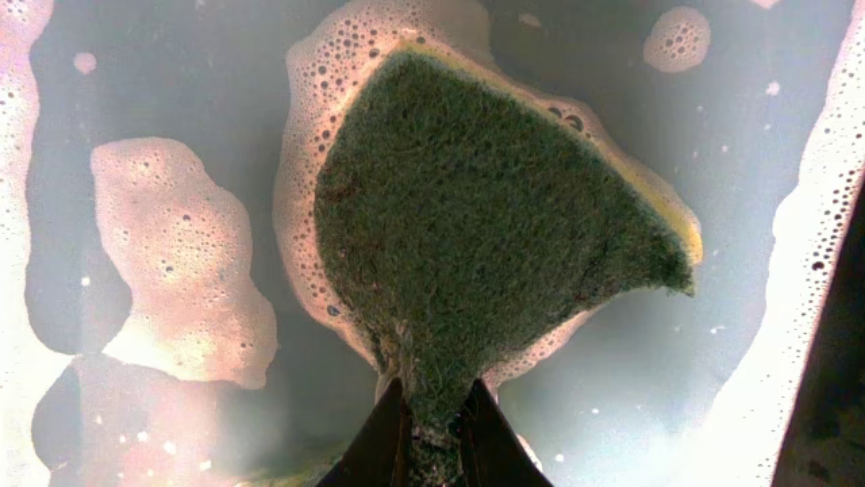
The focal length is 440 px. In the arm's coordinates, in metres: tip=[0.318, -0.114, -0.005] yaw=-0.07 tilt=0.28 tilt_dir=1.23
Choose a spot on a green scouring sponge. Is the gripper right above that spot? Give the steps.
Green scouring sponge: pixel (488, 229)
Going straight down, the gripper lands at: (431, 399)
Offset right in the picture: about 0.009 m
Offset up in the picture: about 0.039 m
Picture right, in the arm's axes = (cos(yaw), sin(yaw)) = (cos(-0.07), sin(-0.07)) = (0.998, -0.070)
Picture up, in the arm's axes = (-sin(yaw), cos(yaw)) = (0.070, 0.998)
Move = offset right * picture right + offset up * picture up = 0.009 * (0.998, -0.070) + 0.039 * (0.070, 0.998) = (0.012, 0.038) m
New position = tip + move = (0.318, -0.114) + (0.012, 0.038) = (0.330, -0.076) m
Distance to move = sqrt(0.012^2 + 0.038^2) = 0.040 m
Lined up (within 0.02 m)? 0.040 >= 0.02, so no
